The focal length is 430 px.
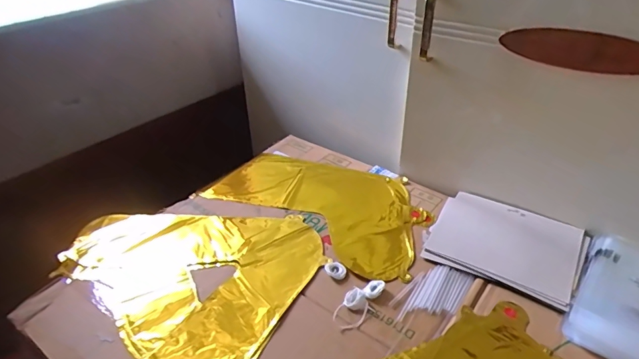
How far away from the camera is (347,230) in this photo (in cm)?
68.7

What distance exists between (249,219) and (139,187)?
58.9 centimetres

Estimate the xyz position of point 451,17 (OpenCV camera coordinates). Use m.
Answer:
(0.195, -0.240, 0.639)

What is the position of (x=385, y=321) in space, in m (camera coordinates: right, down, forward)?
(0.085, 0.181, 0.550)

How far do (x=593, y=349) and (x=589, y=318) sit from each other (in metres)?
0.04

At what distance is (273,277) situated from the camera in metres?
0.61

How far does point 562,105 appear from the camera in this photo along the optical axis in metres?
0.64

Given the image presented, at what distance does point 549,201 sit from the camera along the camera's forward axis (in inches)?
27.09

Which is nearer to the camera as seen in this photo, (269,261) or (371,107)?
(269,261)

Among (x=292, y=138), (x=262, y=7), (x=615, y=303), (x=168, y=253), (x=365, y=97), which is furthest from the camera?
(x=365, y=97)

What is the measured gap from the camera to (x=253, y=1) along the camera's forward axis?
111.5 cm

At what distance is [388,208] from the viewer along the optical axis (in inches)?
28.66

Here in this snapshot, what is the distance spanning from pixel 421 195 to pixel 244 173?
340 millimetres

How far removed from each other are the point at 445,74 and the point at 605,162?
268 millimetres

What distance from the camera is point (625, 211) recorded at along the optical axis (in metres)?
0.64

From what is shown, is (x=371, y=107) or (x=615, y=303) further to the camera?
(x=371, y=107)

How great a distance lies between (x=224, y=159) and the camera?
4.221ft

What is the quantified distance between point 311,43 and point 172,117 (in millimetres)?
448

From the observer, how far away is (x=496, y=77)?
26.08 inches

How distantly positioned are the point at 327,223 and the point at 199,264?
0.21 meters

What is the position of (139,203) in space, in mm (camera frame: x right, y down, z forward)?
(-508, 69, 1215)

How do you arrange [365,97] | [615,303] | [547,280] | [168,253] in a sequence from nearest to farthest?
[615,303]
[547,280]
[168,253]
[365,97]

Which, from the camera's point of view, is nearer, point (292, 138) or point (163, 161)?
point (292, 138)
